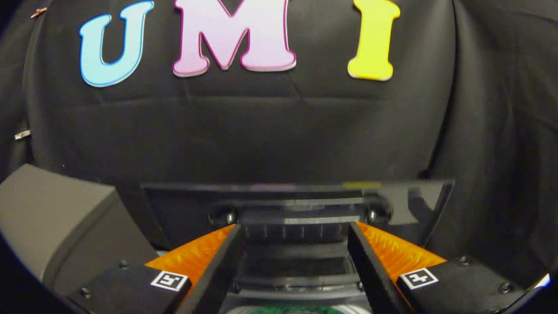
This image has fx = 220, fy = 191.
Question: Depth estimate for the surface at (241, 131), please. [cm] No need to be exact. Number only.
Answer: 64

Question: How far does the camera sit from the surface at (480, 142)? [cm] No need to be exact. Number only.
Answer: 49

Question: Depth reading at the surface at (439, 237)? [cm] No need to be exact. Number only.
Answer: 65

